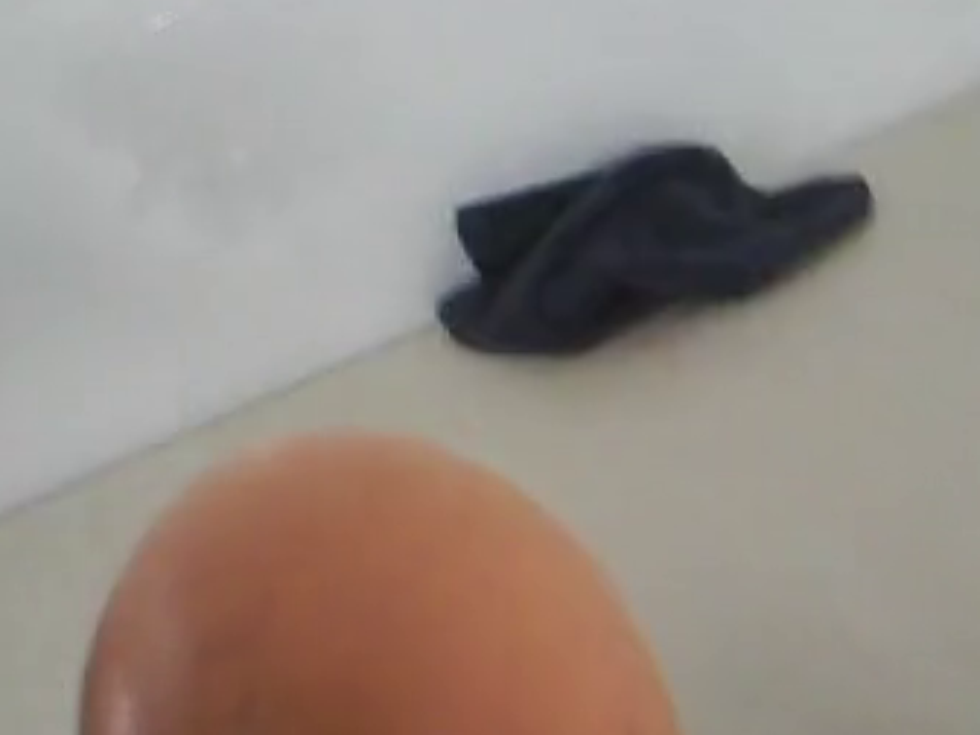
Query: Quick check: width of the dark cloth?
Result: 8.1 centimeters
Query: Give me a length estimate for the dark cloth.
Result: 21.3 centimeters
